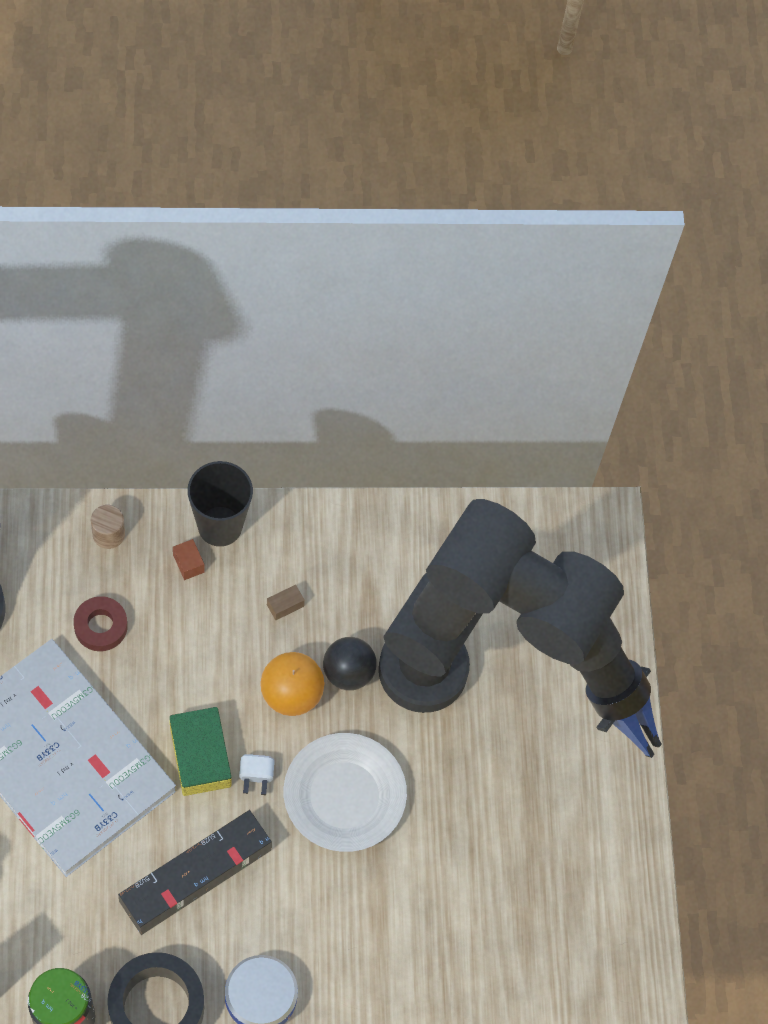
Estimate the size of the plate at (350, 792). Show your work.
True size ≈ 14.9 cm
Endpoints: (284, 792), (406, 792)
Apparent size = 406 − 284 = 122 px
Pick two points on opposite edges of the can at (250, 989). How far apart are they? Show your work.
True size ≈ 8.4 cm
Endpoints: (225, 989), (297, 989)
Apparent size = 297 − 225 = 72 px
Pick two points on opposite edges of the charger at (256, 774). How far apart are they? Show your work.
True size ≈ 4.0 cm
Endpoints: (239, 773), (272, 776)
Apparent size = √((272 − 239)² + (776 − 773)²) = 33 px
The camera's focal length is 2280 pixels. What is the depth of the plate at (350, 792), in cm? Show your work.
Distance from the camera = focal length × true size ÷ apparent size = 2280 × 14.9 ÷ 122 = 278.5 cm
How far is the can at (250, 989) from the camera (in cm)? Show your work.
Distance from the camera = focal length × true size ÷ apparent size = 2280 × 8.4 ÷ 72 = 266.0 cm
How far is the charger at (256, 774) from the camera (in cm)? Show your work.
Distance from the camera = focal length × true size ÷ apparent size = 2280 × 4.0 ÷ 33 = 276.4 cm
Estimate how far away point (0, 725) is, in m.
2.773
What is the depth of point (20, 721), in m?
2.777
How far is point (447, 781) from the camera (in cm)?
280.7
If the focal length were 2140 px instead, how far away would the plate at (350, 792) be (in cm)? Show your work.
Distance from the camera = focal length × true size ÷ apparent size = 2140 × 14.9 ÷ 122 = 261.4 cm
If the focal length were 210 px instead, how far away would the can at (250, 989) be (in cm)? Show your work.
Distance from the camera = focal length × true size ÷ apparent size = 210 × 8.4 ÷ 72 = 24.5 cm
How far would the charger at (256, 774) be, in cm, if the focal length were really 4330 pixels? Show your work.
Distance from the camera = focal length × true size ÷ apparent size = 4330 × 4.0 ÷ 33 = 524.8 cm
